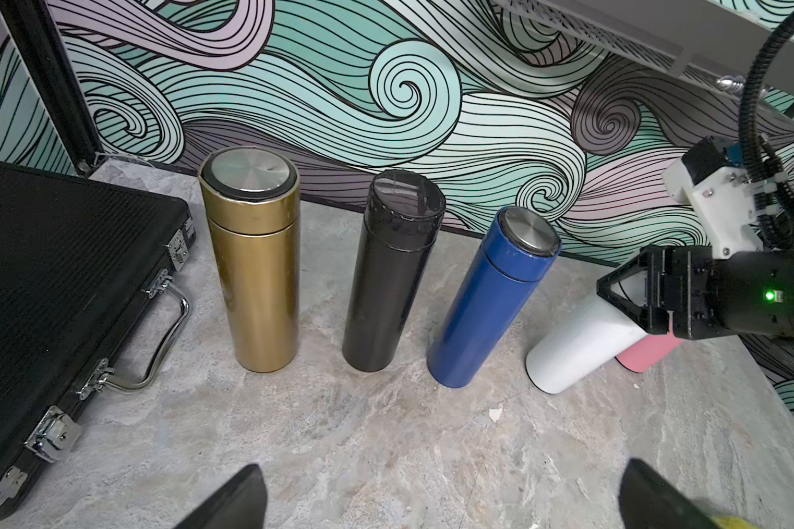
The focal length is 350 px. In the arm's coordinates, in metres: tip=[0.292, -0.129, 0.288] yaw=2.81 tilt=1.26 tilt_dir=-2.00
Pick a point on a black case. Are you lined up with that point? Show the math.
Black case: at (58, 244)
Going straight down, the gripper lands: below the picture
Error right in the picture: about -0.320 m
Error up in the picture: about 0.225 m
Picture right, in the arm's axes = (cos(yaw), sin(yaw)) = (cos(2.81), sin(2.81)) = (-0.946, 0.326)
Picture up, in the arm's axes = (-sin(yaw), cos(yaw)) = (-0.326, -0.946)
Move = error right * picture right + error up * picture up = -0.320 * (-0.946, 0.326) + 0.225 * (-0.326, -0.946) = (0.229, -0.317) m
New position = tip + move = (0.292, -0.129) + (0.229, -0.317) = (0.521, -0.446) m
Distance to move = sqrt(0.229^2 + (-0.317)^2) = 0.391 m
Lined up (within 0.02 m)? 0.391 >= 0.02, so no
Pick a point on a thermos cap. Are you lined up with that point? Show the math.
Thermos cap: at (249, 179)
Going straight down, the gripper lands: below the picture
Error right in the picture: about -0.121 m
Error up in the picture: about 0.182 m
Picture right, in the arm's axes = (cos(yaw), sin(yaw)) = (cos(2.81), sin(2.81)) = (-0.946, 0.326)
Picture up, in the arm's axes = (-sin(yaw), cos(yaw)) = (-0.326, -0.946)
Move = error right * picture right + error up * picture up = -0.121 * (-0.946, 0.326) + 0.182 * (-0.326, -0.946) = (0.055, -0.212) m
New position = tip + move = (0.292, -0.129) + (0.055, -0.212) = (0.347, -0.341) m
Distance to move = sqrt(0.055^2 + (-0.212)^2) = 0.219 m
Lined up (within 0.02 m)? 0.219 >= 0.02, so no
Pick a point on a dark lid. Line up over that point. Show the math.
Dark lid: at (406, 203)
Going straight down, the gripper lands: below the picture
Error right in the picture: about -0.012 m
Error up in the picture: about 0.197 m
Picture right, in the arm's axes = (cos(yaw), sin(yaw)) = (cos(2.81), sin(2.81)) = (-0.946, 0.326)
Picture up, in the arm's axes = (-sin(yaw), cos(yaw)) = (-0.326, -0.946)
Move = error right * picture right + error up * picture up = -0.012 * (-0.946, 0.326) + 0.197 * (-0.326, -0.946) = (-0.053, -0.190) m
New position = tip + move = (0.292, -0.129) + (-0.053, -0.190) = (0.239, -0.319) m
Distance to move = sqrt((-0.053)^2 + (-0.190)^2) = 0.197 m
Lined up already (within 0.02 m)? 0.197 >= 0.02, so no
